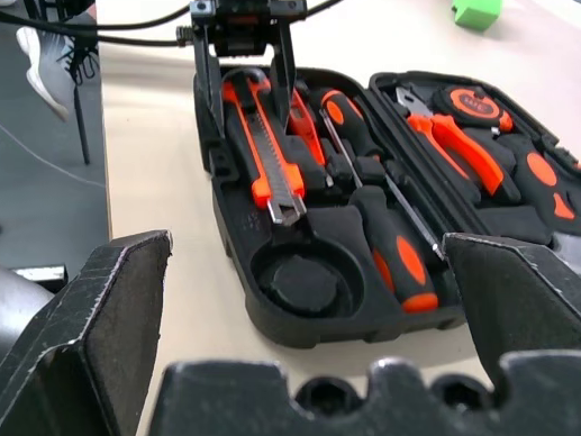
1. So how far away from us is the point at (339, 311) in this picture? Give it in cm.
22.5
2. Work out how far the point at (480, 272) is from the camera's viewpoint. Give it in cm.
8.7
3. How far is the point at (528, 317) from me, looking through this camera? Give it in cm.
7.1
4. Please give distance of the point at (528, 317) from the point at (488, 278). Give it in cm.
1.3
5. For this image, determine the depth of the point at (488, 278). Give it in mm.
84
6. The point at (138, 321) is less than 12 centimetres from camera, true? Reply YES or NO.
YES
